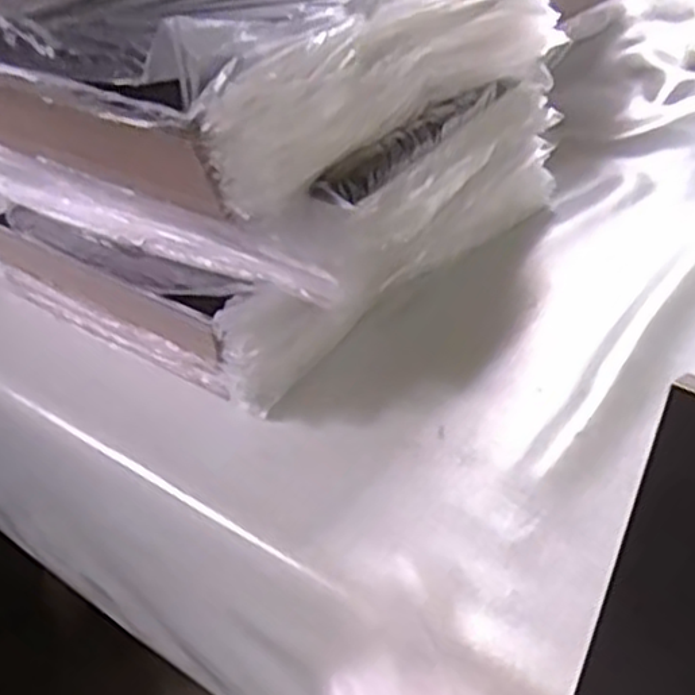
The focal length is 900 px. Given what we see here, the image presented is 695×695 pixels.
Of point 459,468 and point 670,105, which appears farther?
point 670,105

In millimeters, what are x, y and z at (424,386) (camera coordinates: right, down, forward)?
(56, 29, 642)

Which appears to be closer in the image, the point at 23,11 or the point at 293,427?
the point at 293,427

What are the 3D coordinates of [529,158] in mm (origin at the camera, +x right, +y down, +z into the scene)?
(159, -163, 782)

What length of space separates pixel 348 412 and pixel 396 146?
186mm

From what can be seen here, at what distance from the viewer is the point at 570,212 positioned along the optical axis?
82.6 cm

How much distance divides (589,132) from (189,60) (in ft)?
1.83

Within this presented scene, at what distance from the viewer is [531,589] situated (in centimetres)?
48.7

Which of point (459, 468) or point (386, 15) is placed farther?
point (386, 15)

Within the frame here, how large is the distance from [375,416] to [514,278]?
20.9cm

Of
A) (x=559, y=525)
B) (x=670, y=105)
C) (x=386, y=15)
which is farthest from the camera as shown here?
(x=670, y=105)

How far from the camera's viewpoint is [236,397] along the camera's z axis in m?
0.62

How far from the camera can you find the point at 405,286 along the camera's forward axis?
2.328 feet

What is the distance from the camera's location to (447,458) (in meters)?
0.57

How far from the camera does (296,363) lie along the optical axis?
0.63 m

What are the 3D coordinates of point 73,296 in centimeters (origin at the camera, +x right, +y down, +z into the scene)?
(-21.0, -3.8, 73.2)

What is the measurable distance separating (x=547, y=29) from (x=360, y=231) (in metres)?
0.31

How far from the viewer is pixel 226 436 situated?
612 millimetres

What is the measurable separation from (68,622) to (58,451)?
2.206 feet

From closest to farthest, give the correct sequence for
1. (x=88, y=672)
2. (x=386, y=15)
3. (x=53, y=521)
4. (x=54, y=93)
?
(x=54, y=93)
(x=386, y=15)
(x=53, y=521)
(x=88, y=672)

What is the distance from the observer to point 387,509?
0.55 meters

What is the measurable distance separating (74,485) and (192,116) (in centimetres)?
30.9

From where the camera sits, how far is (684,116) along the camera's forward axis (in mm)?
989
